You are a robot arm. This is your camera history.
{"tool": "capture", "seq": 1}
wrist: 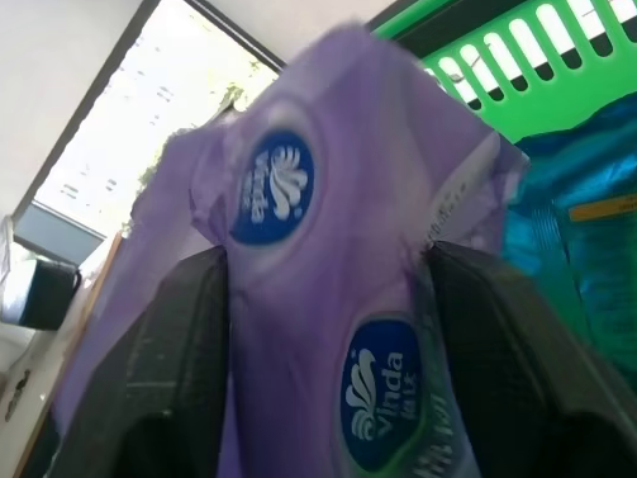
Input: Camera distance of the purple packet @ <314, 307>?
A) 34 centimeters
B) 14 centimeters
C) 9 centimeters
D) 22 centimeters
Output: C
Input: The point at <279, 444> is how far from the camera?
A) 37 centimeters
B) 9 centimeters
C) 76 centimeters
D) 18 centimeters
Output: B
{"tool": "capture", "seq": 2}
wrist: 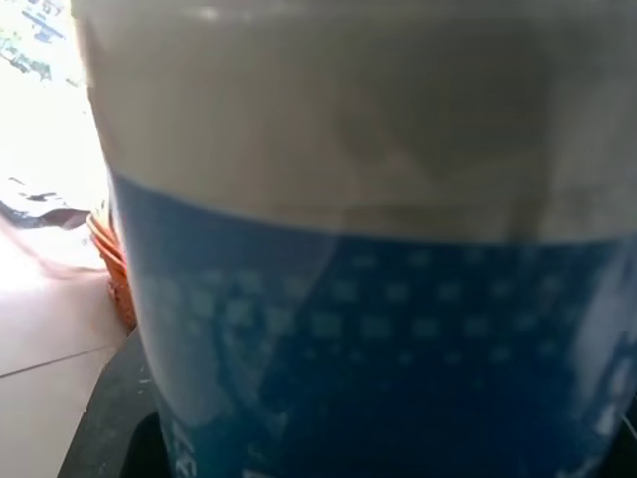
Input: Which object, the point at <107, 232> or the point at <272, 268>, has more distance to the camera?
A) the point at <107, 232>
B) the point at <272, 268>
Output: A
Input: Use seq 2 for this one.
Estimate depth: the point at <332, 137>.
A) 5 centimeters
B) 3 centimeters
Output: A
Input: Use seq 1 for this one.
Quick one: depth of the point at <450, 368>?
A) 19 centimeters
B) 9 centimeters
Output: B
